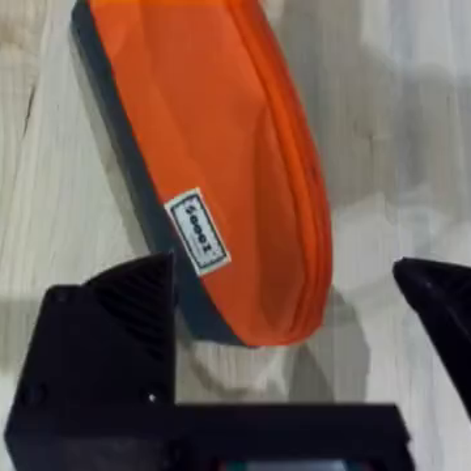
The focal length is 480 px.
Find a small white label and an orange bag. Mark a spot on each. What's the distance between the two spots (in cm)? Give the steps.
Small white label: pixel (191, 217), depth ≈ 21.8 cm
Orange bag: pixel (203, 113), depth ≈ 20.6 cm
Offset across the image ≈ 4.5 cm
Depth offset = 21.8 − 20.6 = 1.2 cm
Straight-line distance = √(offset across the image² + depth offset²) = √(4.5² + 1.2²) = 4.7 cm
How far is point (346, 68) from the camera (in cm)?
32.3
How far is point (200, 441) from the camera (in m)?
0.10
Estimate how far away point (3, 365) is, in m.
0.23
